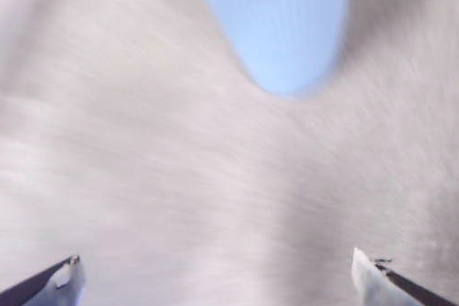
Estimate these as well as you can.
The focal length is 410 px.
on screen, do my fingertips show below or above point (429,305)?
Above.
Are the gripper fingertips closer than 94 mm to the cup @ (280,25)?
No.
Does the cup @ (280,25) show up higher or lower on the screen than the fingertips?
Higher.
